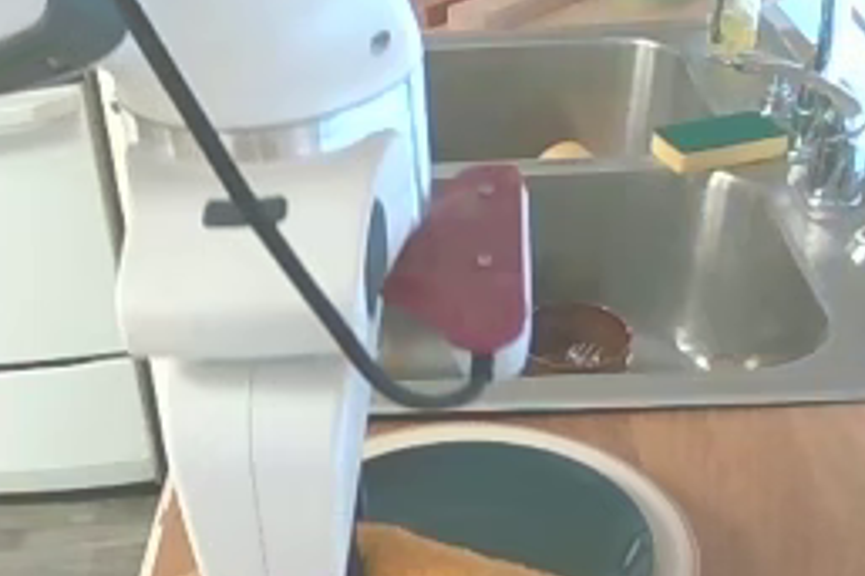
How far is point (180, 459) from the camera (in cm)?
34.4
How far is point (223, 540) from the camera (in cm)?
35.4
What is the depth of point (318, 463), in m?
0.337
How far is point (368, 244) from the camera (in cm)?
33.4
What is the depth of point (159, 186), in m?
0.356
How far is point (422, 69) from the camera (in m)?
0.364
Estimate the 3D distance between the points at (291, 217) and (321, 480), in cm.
6.8
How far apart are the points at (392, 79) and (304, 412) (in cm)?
9.2
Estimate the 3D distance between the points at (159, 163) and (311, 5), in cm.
6.1
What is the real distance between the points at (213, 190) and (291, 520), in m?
0.089
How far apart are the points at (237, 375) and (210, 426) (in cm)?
1.5
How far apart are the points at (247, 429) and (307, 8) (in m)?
0.107
